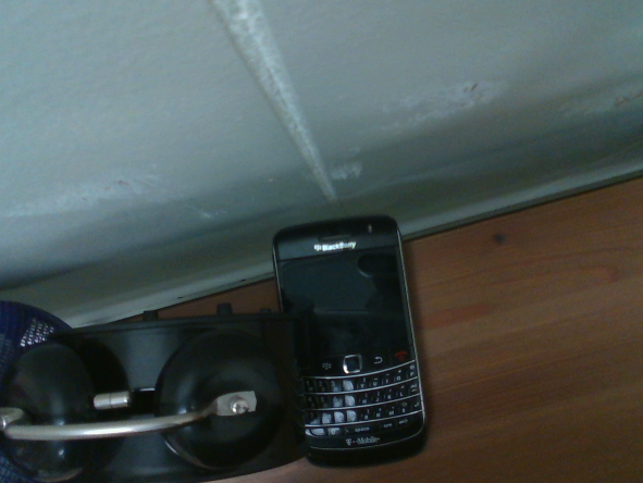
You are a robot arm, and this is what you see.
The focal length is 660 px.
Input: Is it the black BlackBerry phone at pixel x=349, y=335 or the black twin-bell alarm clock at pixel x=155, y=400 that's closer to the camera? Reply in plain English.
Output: The nearer to the camera, of the black BlackBerry phone at pixel x=349, y=335 and the black twin-bell alarm clock at pixel x=155, y=400, is the black twin-bell alarm clock.
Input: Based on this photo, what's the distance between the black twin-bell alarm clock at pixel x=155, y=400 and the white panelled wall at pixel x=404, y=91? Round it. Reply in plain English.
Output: The black twin-bell alarm clock at pixel x=155, y=400 and the white panelled wall at pixel x=404, y=91 are 11 cm apart.
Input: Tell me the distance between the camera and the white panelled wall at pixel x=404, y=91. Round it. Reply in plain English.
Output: The image puts the white panelled wall at pixel x=404, y=91 at a depth of 17 cm.
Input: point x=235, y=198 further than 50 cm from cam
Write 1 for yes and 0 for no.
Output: 0
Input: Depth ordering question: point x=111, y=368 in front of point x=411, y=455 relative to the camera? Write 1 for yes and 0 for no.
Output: 1
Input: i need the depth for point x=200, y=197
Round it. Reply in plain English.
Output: The camera sees point x=200, y=197 at a depth of 22 cm.
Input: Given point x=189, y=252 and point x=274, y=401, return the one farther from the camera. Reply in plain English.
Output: Of the pair point x=189, y=252 and point x=274, y=401, the one farther out is point x=189, y=252.
